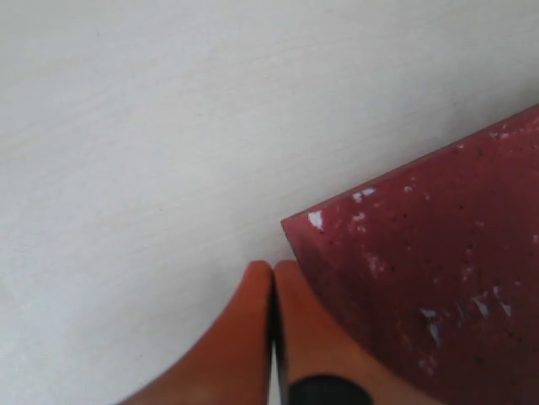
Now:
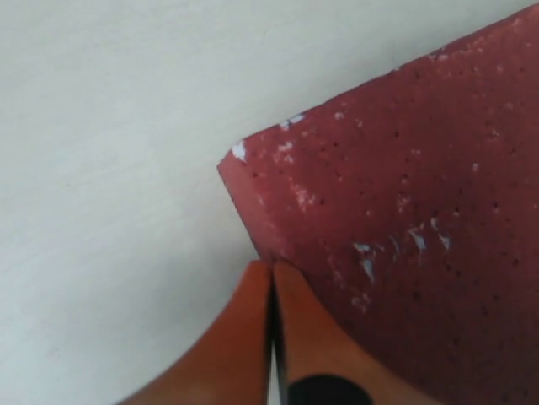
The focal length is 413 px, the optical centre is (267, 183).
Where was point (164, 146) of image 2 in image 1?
[264, 178]
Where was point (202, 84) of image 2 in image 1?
[300, 125]
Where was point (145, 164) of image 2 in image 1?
[247, 192]
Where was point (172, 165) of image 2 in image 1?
[269, 195]
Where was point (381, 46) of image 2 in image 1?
[464, 97]
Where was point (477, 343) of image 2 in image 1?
out of view
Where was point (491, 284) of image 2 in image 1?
out of view
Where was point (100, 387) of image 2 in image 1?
hidden
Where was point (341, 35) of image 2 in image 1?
[426, 85]
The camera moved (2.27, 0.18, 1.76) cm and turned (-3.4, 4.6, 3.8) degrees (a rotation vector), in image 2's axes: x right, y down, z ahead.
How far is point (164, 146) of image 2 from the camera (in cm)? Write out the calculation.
Match in image 1: (264, 178)
Lens distortion: small
Without the rotation = (264, 178) rotated by (3.4, -4.6, -3.8) degrees = (230, 155)
Shift in x = 230 − 164 = 66 px
Pixels from centre = 230 − 267 = -37 px
Depth = (focal length × move right − pixels from centre × move ahead) ÷ shift = (413 × 2.27 − (-37) × 1.76) ÷ 66 = (937.51 − (-65.12)) ÷ 66 = 1002.63 ÷ 66 = 15.2 cm
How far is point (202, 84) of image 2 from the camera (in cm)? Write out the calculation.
Match in image 1: (300, 125)
Lens distortion: small
Without the rotation = (300, 125) rotated by (3.4, -4.6, -3.8) degrees = (262, 99)
Shift in x = 262 − 202 = 60 px
Pixels from centre = 262 − 267 = -5 px
Depth = (focal length × move right − pixels from centre × move ahead) ÷ shift = (413 × 2.27 − (-5) × 1.76) ÷ 60 = (937.51 − (-8.8)) ÷ 60 = 946.31 ÷ 60 = 15.8 cm
